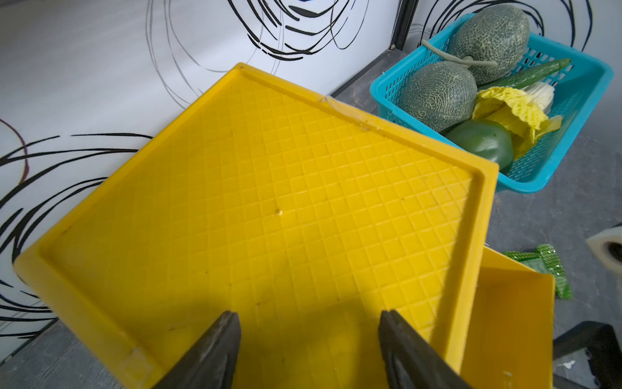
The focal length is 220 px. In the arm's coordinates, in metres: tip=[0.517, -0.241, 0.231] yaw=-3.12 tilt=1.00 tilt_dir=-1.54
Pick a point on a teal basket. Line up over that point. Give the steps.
Teal basket: at (528, 177)
Going straight down, the gripper lands at: (309, 319)
Gap right in the picture: about 0.285 m
Gap up in the picture: about 0.158 m
Picture right, in the arm's axes = (cos(yaw), sin(yaw)) = (cos(-3.12), sin(-3.12)) = (-1.000, -0.022)
Picture up, in the arm's axes = (-sin(yaw), cos(yaw)) = (0.022, -1.000)
Move = gap right * picture right + gap up * picture up = 0.285 * (-1.000, -0.022) + 0.158 * (0.022, -1.000) = (-0.282, -0.164) m
Target = tip + move = (0.517, -0.241) + (-0.282, -0.164) = (0.235, -0.405) m
Distance to move = sqrt((-0.282)^2 + (-0.164)^2) = 0.326 m
Lined up to begin with (within 0.02 m)? 0.326 >= 0.02, so no
